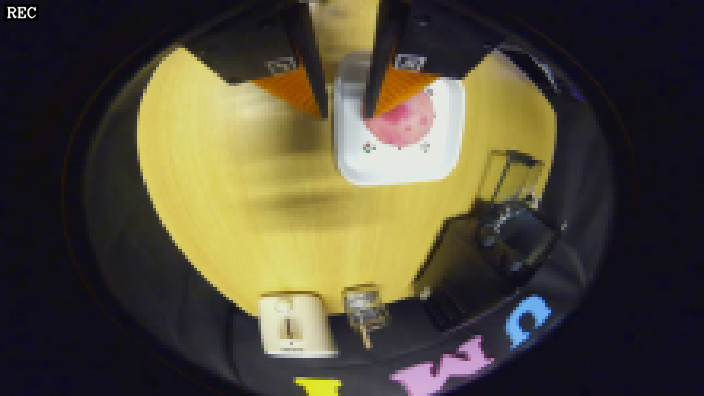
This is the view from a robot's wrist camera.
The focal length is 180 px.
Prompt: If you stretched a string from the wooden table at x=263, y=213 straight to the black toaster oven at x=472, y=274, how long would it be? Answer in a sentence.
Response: Between the wooden table at x=263, y=213 and the black toaster oven at x=472, y=274, the distance is 30.7 cm.

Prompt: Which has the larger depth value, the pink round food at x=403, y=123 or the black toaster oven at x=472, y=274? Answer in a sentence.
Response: Given the pink round food at x=403, y=123 and the black toaster oven at x=472, y=274, the farther one from the lens is the black toaster oven.

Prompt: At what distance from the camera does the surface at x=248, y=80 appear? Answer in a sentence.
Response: The camera is separated from the surface at x=248, y=80 by 6.6 cm.

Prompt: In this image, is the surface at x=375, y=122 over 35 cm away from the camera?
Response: no

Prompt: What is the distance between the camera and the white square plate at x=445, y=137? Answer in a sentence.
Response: From where the picture was taken, the white square plate at x=445, y=137 is about 19.4 cm away.

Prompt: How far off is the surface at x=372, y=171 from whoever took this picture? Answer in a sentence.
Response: The camera's distance to the surface at x=372, y=171 comes out to 19.1 cm.

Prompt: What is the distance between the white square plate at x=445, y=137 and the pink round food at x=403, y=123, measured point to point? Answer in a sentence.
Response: In the real scene, the white square plate at x=445, y=137 and the pink round food at x=403, y=123 are separated by 7.0 cm, point to point.

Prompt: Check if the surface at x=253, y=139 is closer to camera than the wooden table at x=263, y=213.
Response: yes

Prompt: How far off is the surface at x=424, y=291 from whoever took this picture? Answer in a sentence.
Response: The surface at x=424, y=291 has a depth from the camera of 31.2 cm.

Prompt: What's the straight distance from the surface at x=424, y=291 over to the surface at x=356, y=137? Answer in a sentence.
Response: The straight-line distance between the surface at x=424, y=291 and the surface at x=356, y=137 is 38.2 cm.

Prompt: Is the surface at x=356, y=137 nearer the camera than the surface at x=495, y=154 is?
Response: yes

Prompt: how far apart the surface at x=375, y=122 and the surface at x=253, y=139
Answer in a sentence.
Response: The straight-line distance between the surface at x=375, y=122 and the surface at x=253, y=139 is 11.9 cm.

